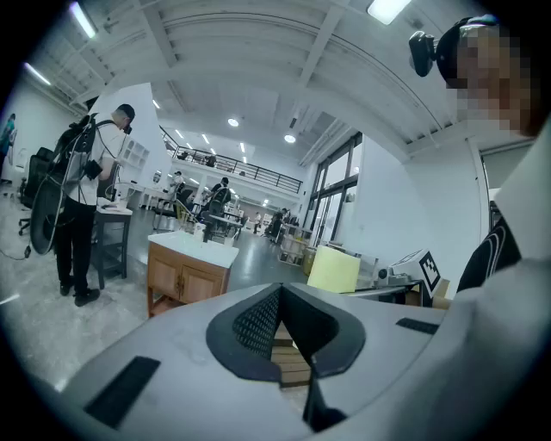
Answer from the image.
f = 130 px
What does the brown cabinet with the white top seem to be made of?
Wood, by the look of it

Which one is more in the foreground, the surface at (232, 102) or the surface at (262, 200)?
surface at (232, 102)

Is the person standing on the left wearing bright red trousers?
No, they're dark

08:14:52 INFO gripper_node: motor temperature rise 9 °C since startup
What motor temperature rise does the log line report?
The log line reports a motor temperature rise of 9 °C since startup.

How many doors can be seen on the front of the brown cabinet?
Two

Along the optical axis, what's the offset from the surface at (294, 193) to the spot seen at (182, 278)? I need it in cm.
-591

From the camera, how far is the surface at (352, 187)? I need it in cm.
347

